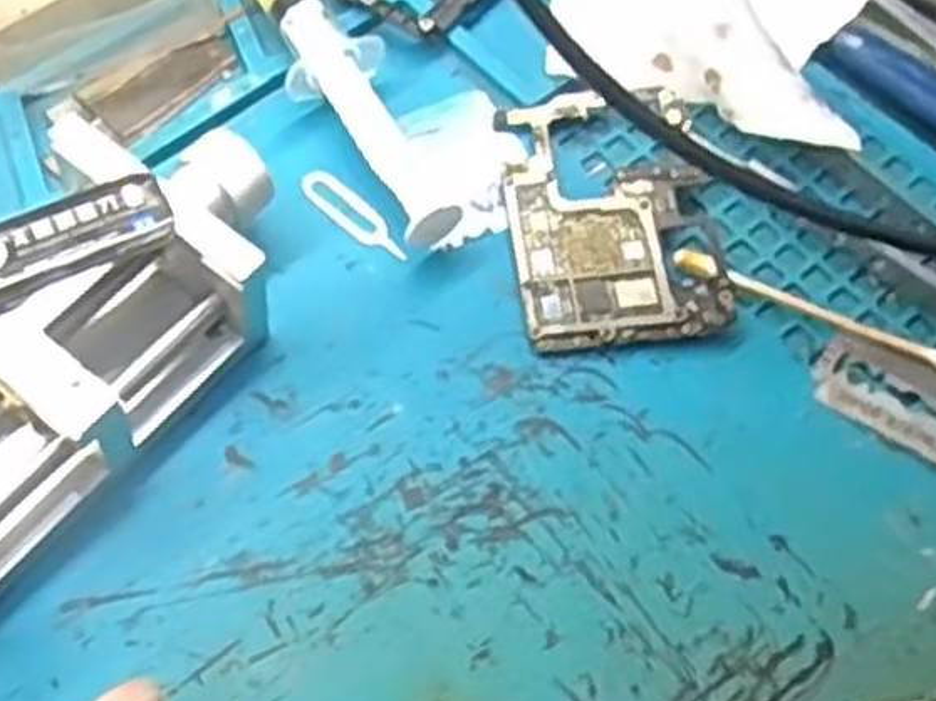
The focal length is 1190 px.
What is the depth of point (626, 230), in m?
0.277
